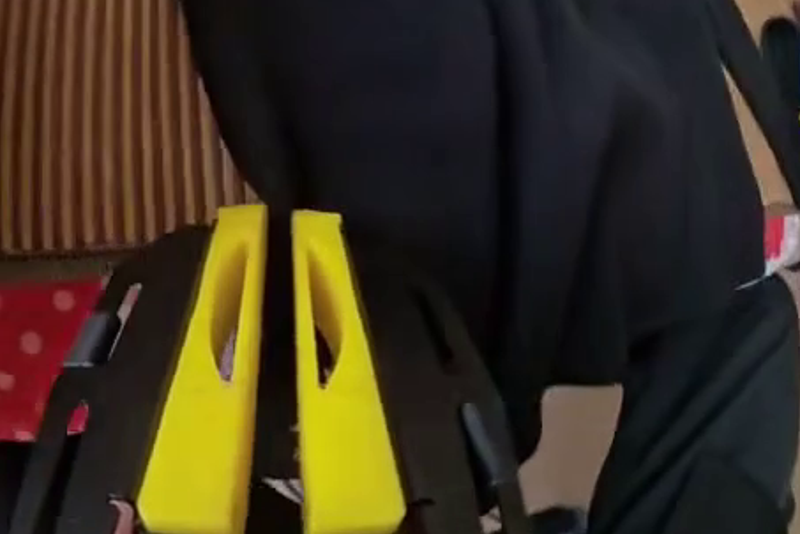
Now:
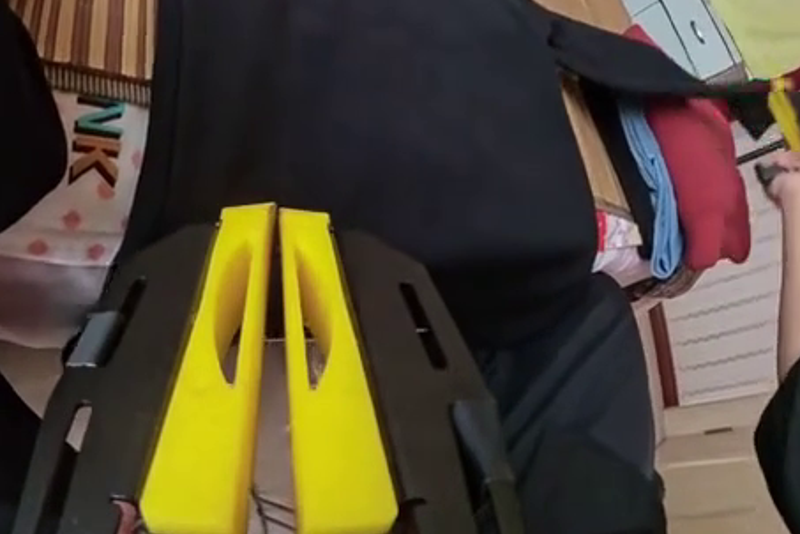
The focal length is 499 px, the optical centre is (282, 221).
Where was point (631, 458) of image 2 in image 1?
[770, 486]
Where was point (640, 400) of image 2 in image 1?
[791, 415]
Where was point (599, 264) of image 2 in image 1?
[771, 269]
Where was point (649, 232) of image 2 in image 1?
out of view
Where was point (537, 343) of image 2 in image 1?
[703, 354]
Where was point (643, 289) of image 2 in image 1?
out of view
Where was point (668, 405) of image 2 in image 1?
out of view
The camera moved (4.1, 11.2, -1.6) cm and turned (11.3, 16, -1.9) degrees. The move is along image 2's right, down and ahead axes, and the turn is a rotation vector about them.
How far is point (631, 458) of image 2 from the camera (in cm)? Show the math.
Match in image 1: (770, 486)
Lens distortion: too large to triangulate
Depth by eye ≈ 37.5 cm
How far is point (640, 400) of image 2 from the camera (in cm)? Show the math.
Match in image 1: (791, 415)
Lens distortion: too large to triangulate
Depth by eye ≈ 42.4 cm
